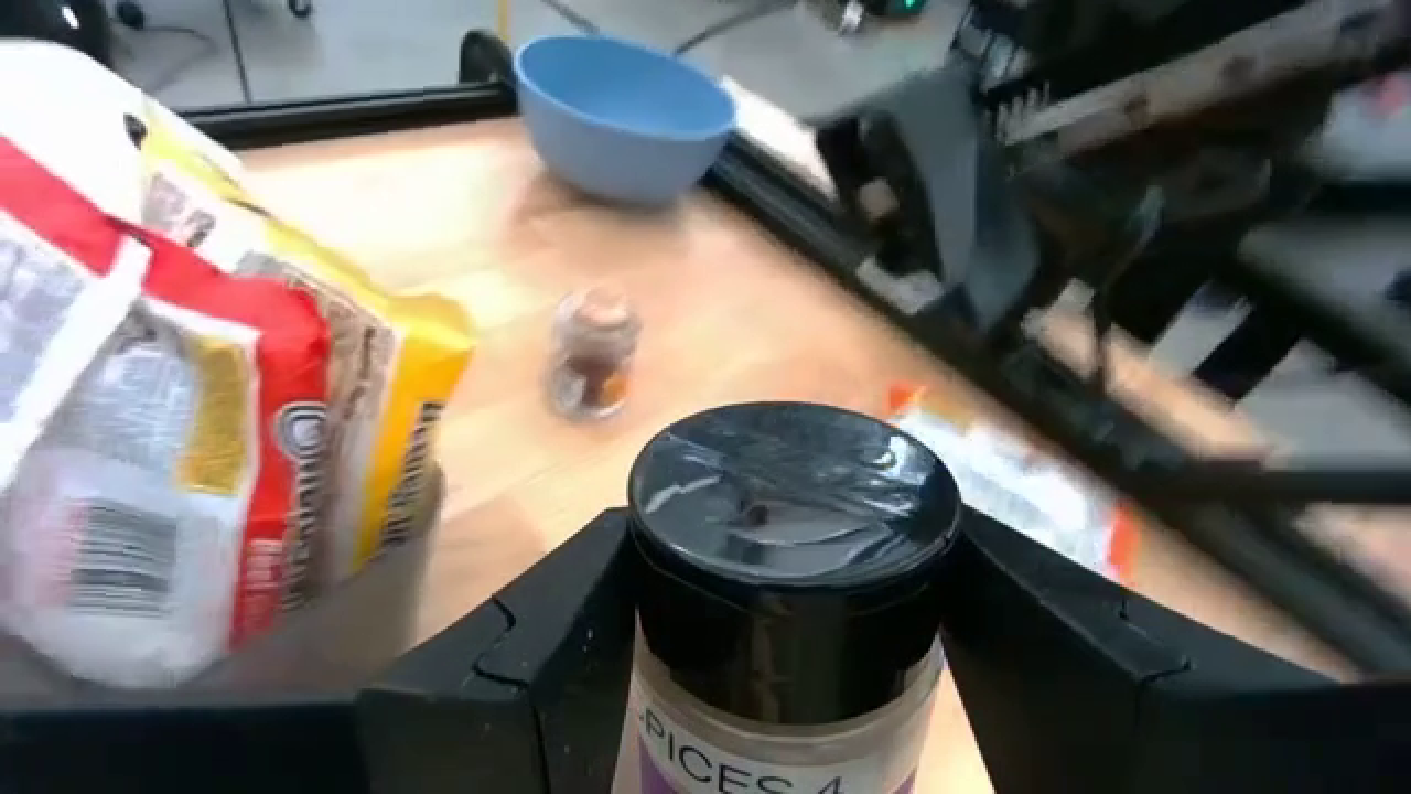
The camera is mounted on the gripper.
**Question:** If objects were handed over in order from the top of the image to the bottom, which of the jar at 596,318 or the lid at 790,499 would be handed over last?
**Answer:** The lid

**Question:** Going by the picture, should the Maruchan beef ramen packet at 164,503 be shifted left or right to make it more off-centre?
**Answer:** Left

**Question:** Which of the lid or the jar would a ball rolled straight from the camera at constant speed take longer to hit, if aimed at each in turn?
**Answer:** The jar

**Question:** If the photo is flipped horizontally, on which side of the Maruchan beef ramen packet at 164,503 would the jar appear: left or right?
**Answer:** Left

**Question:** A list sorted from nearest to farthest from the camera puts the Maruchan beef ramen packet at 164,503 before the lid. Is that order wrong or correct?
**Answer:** Wrong

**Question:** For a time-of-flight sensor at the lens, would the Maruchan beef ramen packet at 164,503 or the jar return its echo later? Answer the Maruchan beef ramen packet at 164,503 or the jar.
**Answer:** The jar

